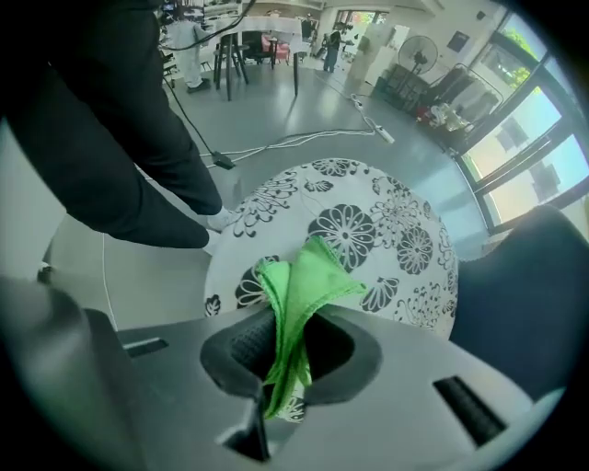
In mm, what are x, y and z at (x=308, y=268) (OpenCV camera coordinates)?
(11, 25, 101)

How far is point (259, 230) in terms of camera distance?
160 mm

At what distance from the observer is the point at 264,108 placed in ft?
2.849

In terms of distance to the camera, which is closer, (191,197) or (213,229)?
(191,197)

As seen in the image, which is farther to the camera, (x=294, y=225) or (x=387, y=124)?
(x=387, y=124)

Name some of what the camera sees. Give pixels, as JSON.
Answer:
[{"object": "green cloth", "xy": [299, 281]}]

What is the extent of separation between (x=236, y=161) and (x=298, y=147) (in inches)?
14.77

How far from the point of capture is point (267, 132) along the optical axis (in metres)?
0.775

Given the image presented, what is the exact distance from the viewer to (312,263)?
0.338 feet

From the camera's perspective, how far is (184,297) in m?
0.512

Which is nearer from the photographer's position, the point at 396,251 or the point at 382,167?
the point at 396,251

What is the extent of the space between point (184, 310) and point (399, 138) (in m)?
2.187

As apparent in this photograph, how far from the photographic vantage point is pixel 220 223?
0.514 m

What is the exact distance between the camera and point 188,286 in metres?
0.529

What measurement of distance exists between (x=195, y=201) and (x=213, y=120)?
925 mm

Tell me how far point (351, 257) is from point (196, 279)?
0.667 m

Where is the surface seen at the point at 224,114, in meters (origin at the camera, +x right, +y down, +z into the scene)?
(-0.531, -0.916, 0.797)

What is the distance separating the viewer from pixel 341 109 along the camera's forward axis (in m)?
1.034
